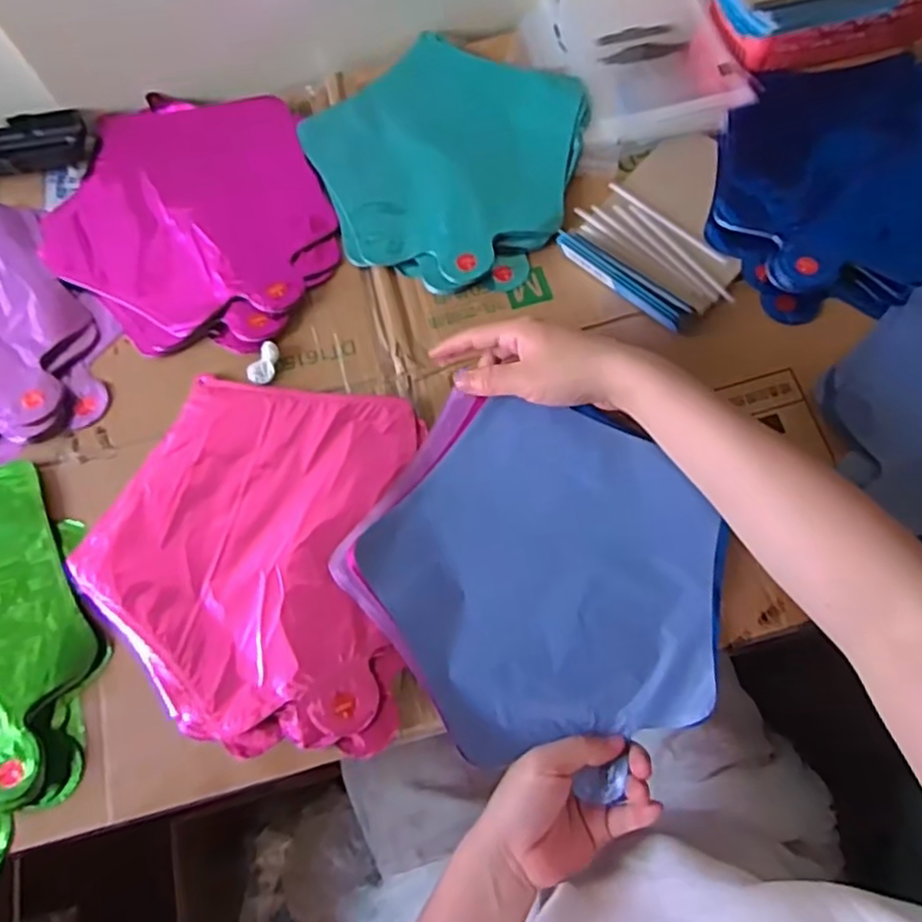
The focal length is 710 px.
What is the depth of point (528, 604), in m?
0.450
